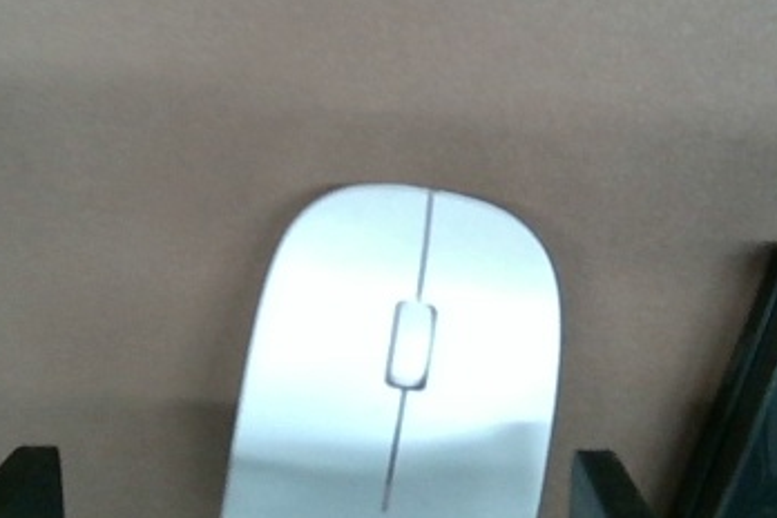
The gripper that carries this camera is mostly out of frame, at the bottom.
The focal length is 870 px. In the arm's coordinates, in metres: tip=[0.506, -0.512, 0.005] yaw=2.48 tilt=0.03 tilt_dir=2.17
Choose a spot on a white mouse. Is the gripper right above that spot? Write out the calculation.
White mouse: at (394, 467)
Going straight down, the gripper lands at: (316, 502)
Offset right in the image ≈ 0.015 m
Offset up in the image ≈ 0.015 m
Image right, in the arm's axes = (cos(yaw), sin(yaw)) = (cos(2.48), sin(2.48)) = (-0.789, 0.614)
Image up, in the arm's axes = (-sin(yaw), cos(yaw)) = (-0.614, -0.789)
Move = offset right × image right + offset up × image up = 0.015 × (-0.789, 0.614) + 0.015 × (-0.614, -0.789) = (-0.021, -0.003) m
Target = tip + move = (0.506, -0.512) + (-0.021, -0.003) = (0.485, -0.515) m
Distance to move = √((-0.021)² + (-0.003)²) = 0.021 m
Lined up (within 0.02 m)? 0.021 ≥ 0.02, so no
